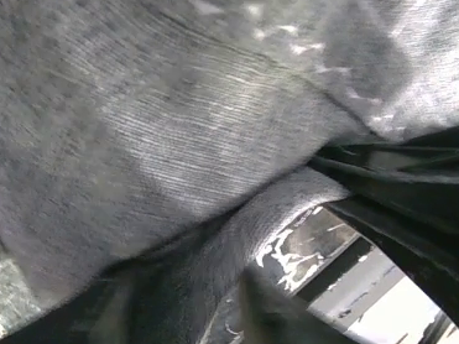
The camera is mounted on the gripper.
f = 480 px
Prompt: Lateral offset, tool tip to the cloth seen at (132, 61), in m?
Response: left 0.010

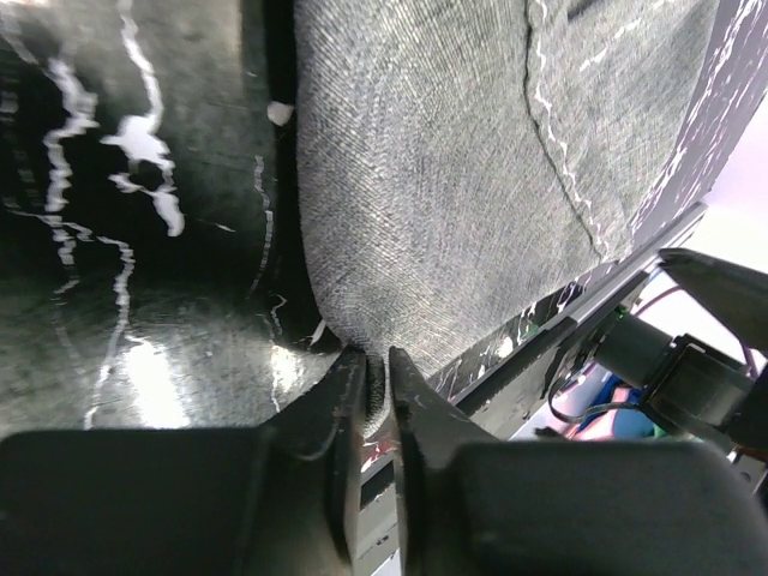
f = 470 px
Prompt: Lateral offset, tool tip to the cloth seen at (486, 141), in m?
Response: right 0.036

